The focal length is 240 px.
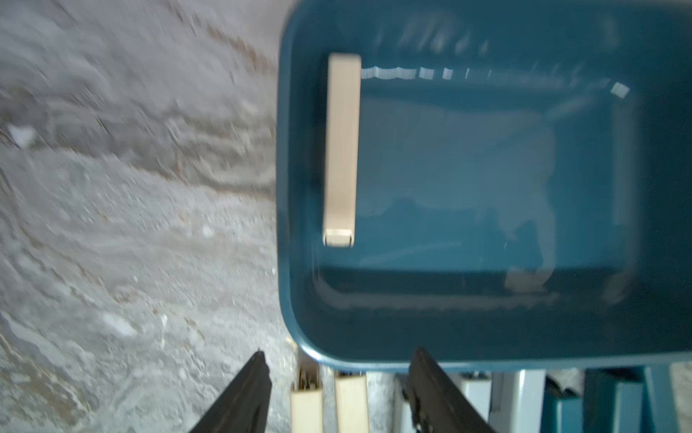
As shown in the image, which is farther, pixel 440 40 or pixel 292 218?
pixel 440 40

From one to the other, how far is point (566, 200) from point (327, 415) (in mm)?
306

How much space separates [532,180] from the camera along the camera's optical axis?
23.4 centimetres

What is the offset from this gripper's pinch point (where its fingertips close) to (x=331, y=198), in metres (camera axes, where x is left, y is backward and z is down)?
(0.008, -0.097, -0.066)

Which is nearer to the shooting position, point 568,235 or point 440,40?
point 440,40

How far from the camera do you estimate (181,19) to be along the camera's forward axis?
223 millimetres

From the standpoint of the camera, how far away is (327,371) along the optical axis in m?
0.236

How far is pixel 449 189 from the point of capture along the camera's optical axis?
0.747ft

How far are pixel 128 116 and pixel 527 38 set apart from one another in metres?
0.343

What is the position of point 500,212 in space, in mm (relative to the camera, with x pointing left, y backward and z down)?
(-153, -233, -7)

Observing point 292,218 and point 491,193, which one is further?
point 491,193

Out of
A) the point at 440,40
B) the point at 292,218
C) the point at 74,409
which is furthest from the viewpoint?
the point at 74,409

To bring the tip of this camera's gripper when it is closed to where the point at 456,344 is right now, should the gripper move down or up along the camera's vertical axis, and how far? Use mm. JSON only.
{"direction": "down", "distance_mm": 43}

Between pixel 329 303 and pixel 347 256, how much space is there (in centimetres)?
4.3

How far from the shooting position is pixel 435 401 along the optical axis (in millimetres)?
68

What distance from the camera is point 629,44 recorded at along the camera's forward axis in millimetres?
196

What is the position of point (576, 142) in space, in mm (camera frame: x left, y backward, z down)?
(-230, -236, -71)

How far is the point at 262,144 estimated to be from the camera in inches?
8.98

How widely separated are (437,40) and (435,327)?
22.8 cm

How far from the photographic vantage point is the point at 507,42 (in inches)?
7.62

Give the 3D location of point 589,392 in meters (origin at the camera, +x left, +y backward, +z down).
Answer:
(-0.253, -0.246, 0.164)

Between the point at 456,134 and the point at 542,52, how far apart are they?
0.086m

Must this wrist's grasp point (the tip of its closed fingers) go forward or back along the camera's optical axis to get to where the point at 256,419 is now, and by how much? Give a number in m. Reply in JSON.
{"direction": "back", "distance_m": 0.019}

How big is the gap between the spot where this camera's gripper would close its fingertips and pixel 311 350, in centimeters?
7.5

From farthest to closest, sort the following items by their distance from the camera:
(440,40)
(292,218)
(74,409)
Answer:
(74,409) > (440,40) > (292,218)

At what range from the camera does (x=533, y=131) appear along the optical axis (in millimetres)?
233

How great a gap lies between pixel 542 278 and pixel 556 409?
0.109 metres
